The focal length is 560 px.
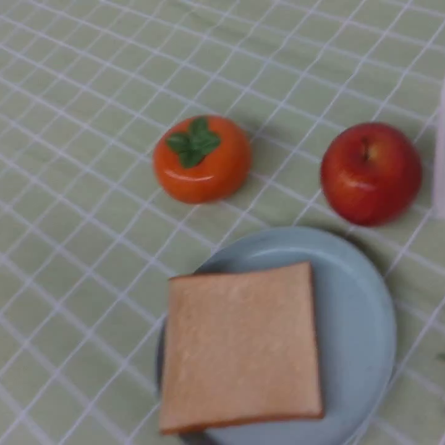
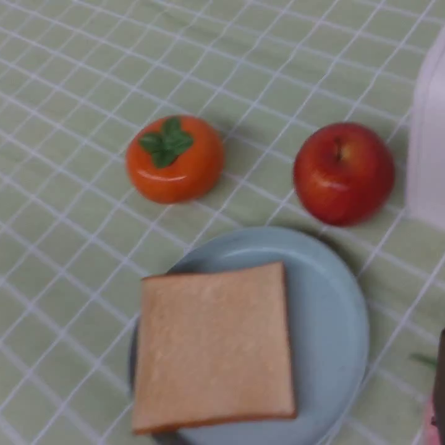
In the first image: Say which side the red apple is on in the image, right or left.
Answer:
right
